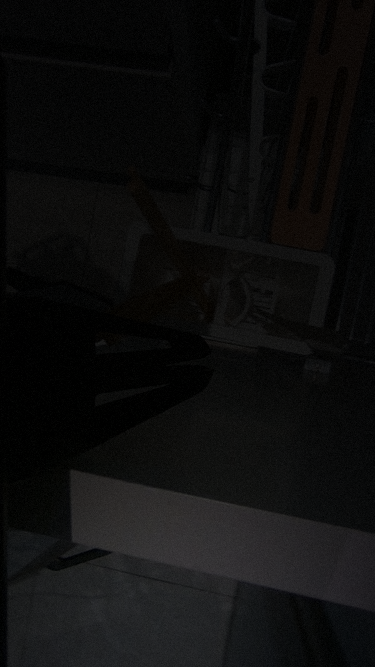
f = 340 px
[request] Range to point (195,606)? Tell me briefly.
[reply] Point (195,606) sits about 0.875m away.
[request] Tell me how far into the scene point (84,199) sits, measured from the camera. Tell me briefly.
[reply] It's about 0.870m away.
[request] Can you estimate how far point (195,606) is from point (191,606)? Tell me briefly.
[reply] I'd say 0.011m.
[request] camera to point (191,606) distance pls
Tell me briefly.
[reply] Roughly 0.878m from the viewpoint.
